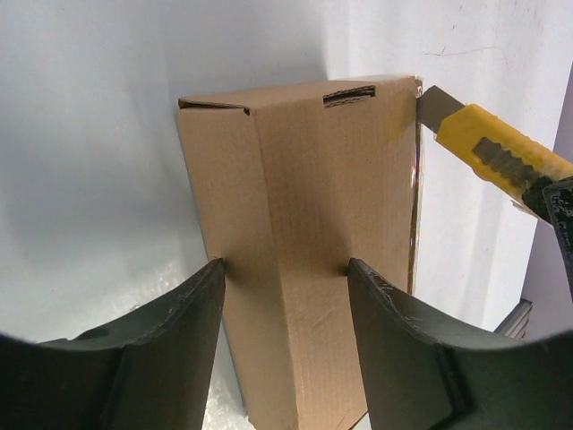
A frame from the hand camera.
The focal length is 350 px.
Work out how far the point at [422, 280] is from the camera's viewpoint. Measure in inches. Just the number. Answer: 12.9
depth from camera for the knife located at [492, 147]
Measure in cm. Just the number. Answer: 13.5
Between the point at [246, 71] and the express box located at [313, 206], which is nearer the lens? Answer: express box located at [313, 206]
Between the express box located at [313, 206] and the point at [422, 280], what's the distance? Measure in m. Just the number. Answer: 0.242
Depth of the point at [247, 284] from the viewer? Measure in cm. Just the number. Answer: 14.2
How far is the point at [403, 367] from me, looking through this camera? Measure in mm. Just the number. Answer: 78
